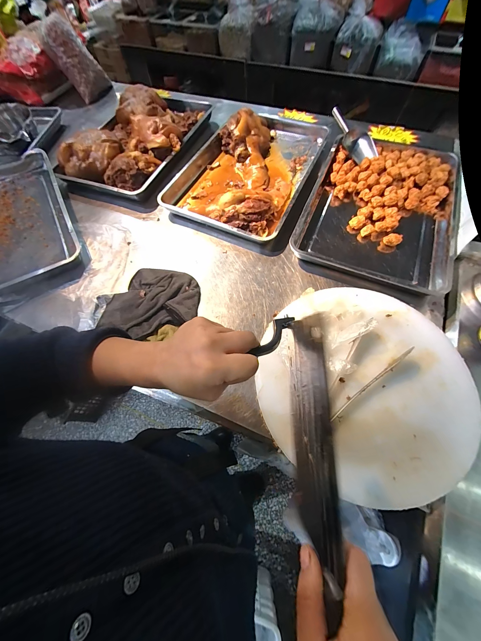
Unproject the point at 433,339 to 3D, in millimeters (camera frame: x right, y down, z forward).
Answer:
(423, 42, 498)

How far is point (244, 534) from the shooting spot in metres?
0.345

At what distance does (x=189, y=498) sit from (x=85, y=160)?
39.43 inches

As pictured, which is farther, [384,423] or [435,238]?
[435,238]

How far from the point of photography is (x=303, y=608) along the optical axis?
146 millimetres

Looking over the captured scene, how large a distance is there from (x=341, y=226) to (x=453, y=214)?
1.040 feet

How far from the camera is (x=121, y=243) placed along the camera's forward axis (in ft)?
2.255

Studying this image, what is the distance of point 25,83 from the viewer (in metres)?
1.018

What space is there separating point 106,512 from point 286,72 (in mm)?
2689

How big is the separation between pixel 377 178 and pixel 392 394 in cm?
66.9

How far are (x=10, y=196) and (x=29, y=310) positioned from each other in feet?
1.765

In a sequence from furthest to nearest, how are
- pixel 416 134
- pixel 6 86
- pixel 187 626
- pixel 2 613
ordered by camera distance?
pixel 6 86 → pixel 416 134 → pixel 187 626 → pixel 2 613

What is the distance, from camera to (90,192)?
2.623ft

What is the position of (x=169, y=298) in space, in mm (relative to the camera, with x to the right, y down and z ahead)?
(-183, -57, 583)

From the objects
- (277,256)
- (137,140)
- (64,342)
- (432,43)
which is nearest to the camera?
(64,342)

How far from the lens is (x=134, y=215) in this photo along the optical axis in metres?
0.738

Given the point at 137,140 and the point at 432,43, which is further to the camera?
the point at 432,43

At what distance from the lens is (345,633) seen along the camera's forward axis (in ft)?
0.426

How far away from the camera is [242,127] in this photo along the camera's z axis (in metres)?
0.772

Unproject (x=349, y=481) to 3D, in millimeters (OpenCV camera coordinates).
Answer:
(191, 283, 400)

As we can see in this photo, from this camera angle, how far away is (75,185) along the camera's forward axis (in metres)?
0.801

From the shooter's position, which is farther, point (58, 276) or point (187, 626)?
point (58, 276)

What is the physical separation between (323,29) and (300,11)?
0.635ft
